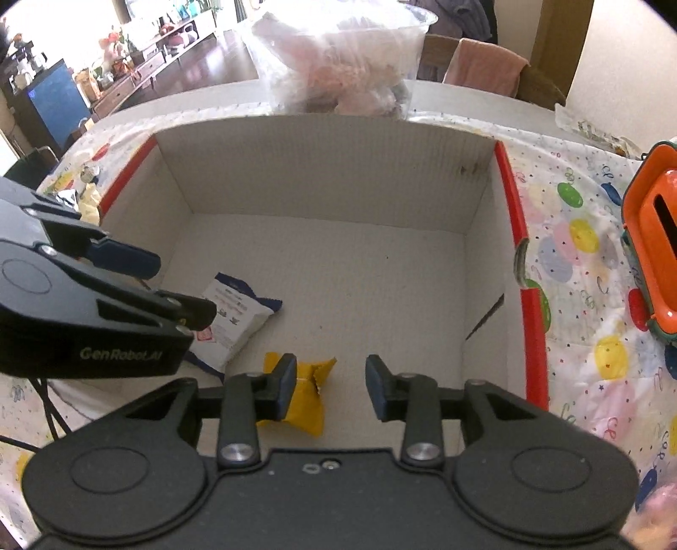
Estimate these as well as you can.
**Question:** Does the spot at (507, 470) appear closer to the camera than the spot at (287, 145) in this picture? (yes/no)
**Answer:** yes

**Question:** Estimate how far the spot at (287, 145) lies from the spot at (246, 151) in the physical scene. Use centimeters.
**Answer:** 3.7

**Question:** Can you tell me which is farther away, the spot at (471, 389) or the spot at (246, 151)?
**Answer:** spot at (246, 151)

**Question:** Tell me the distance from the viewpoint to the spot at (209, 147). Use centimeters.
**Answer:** 23.2

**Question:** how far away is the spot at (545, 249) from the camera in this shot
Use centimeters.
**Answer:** 25.7

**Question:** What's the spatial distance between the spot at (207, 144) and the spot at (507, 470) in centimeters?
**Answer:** 27.7

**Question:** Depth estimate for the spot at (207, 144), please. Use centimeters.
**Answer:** 23.0

